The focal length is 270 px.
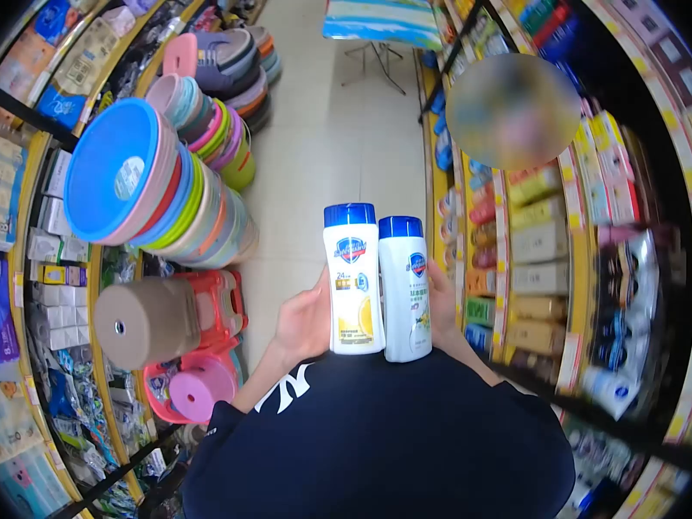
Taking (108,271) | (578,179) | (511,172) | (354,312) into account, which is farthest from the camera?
(108,271)

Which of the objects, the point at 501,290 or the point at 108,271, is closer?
the point at 501,290

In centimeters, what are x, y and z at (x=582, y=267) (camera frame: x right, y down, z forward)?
(42.3, 1.1, 33.1)

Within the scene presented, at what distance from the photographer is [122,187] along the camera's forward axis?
489 millimetres

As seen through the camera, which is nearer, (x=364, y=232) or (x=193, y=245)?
(x=364, y=232)

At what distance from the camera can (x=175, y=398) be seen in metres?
0.766

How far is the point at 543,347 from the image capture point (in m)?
0.425

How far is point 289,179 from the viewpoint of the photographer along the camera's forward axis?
1.402 meters

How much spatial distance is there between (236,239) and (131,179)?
0.490m

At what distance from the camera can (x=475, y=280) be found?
0.779 meters

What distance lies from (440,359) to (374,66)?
5.682ft

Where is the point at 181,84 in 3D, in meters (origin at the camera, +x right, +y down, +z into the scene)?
(-0.545, -0.590, 0.612)

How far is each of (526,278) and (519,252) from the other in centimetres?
7.1

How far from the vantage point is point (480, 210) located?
0.808 metres

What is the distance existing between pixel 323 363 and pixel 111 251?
996mm

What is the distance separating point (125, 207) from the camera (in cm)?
39.7

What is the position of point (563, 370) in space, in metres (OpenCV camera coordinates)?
(0.402, 0.199, 0.330)

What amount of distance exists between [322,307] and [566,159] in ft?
1.723

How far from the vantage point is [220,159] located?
3.070ft

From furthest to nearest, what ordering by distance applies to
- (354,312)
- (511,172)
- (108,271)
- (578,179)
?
(108,271)
(511,172)
(578,179)
(354,312)

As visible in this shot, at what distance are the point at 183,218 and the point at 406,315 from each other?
627 millimetres

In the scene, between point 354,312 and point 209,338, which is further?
point 209,338

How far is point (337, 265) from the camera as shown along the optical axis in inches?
10.34
